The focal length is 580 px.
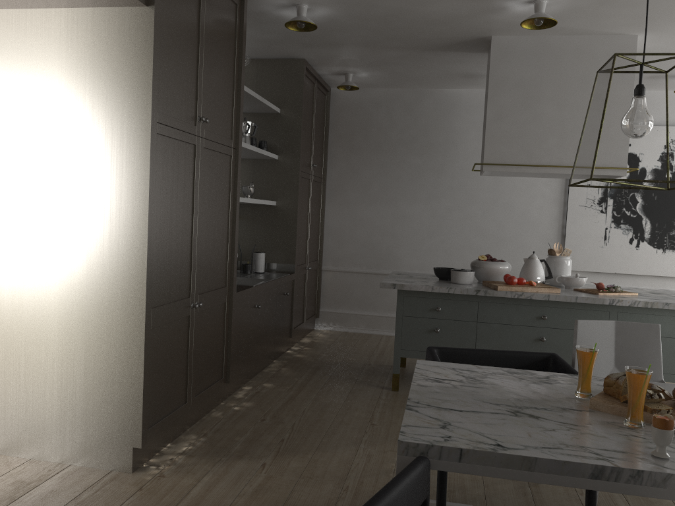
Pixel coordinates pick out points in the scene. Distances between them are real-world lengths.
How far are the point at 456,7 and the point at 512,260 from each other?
272 cm

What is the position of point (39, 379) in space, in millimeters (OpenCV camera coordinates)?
(-1290, 547, 2534)

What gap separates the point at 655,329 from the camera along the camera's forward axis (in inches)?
98.3

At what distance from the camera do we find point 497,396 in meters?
1.86

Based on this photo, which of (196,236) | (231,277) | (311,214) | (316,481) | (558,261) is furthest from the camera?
(311,214)

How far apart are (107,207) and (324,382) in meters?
2.06

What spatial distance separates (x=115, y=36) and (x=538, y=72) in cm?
267

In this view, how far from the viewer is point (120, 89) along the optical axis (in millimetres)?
2393

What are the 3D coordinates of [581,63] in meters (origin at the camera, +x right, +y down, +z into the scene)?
(1.57, -1.23, 3.78)

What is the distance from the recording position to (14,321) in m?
2.54

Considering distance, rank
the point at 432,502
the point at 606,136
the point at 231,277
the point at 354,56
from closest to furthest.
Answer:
the point at 432,502, the point at 231,277, the point at 606,136, the point at 354,56

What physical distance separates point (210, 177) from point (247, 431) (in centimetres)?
133

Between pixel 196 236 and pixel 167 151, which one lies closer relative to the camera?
pixel 167 151

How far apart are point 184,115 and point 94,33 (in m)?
0.51

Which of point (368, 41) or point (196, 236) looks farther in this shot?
point (368, 41)

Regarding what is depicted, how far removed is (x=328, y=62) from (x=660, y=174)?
10.0 feet

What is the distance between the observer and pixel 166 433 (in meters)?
2.77

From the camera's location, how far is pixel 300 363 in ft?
14.6

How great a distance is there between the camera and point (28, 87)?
2.47 metres

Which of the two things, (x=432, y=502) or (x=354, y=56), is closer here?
(x=432, y=502)

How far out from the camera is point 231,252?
3395mm

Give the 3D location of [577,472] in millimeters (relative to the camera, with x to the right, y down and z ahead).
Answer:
(566, 516, 1377)

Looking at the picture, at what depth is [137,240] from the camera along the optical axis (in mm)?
2415
